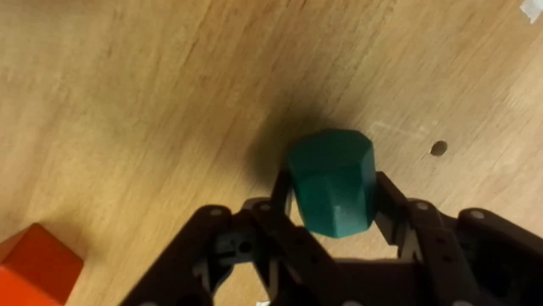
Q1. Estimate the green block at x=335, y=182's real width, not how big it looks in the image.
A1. 3.8 cm

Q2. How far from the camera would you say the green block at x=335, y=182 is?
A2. 13.3 cm

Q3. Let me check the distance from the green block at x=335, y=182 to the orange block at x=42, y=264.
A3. 13.6 cm

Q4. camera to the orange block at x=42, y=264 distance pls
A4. 14.1 cm

